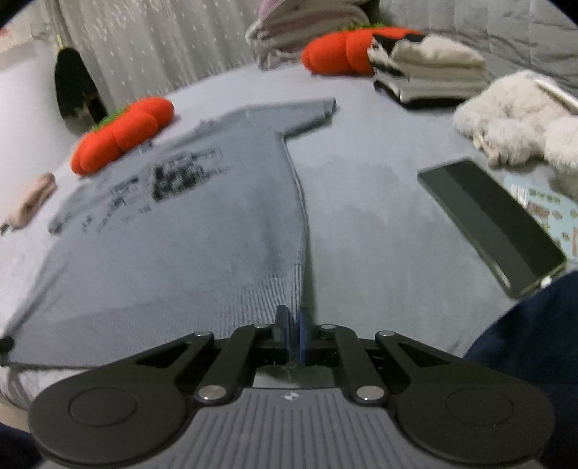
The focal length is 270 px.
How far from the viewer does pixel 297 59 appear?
0.909 m

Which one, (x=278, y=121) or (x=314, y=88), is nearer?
(x=278, y=121)

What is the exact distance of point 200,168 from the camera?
375 mm

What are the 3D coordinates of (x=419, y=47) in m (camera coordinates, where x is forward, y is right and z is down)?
(0.292, 0.200, -0.315)

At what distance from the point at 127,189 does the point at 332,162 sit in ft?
1.178

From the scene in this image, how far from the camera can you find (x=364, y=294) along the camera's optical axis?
18.2cm

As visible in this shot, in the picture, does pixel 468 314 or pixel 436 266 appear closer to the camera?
pixel 468 314

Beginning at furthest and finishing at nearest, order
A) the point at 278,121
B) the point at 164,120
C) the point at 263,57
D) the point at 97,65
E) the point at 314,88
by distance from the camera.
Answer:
the point at 97,65 → the point at 263,57 → the point at 164,120 → the point at 314,88 → the point at 278,121

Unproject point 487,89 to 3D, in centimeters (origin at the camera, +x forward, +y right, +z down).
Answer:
(28.4, 31.5, -25.7)

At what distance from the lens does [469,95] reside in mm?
330

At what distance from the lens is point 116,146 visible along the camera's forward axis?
0.573 metres

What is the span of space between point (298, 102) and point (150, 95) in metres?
2.473

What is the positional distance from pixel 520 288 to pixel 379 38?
1.565ft

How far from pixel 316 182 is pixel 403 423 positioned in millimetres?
267

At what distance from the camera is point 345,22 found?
0.790 m

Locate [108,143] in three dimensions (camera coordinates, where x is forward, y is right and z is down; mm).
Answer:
(557, -486, -285)

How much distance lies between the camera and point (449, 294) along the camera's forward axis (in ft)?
0.530

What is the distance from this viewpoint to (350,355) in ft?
0.252

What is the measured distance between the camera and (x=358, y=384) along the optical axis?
0.060 metres

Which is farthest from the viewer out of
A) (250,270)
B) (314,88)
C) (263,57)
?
(263,57)

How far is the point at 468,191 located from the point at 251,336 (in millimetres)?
241

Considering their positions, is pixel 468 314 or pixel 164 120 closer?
pixel 468 314

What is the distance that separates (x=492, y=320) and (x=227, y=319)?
18.2 centimetres
